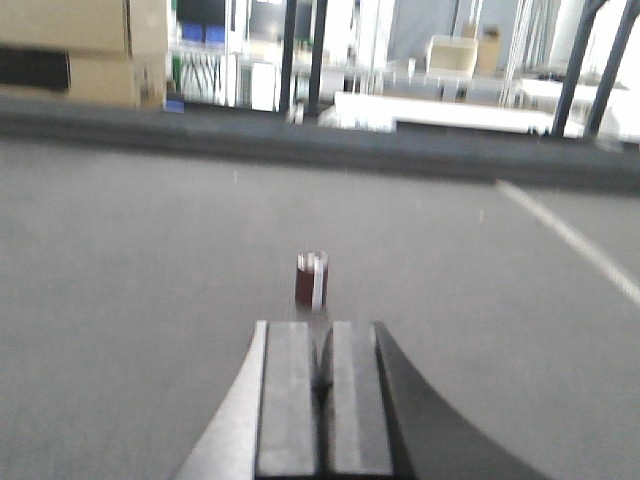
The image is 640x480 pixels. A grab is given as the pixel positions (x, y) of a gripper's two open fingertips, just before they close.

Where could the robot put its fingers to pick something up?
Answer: [[283, 286], [336, 290]]

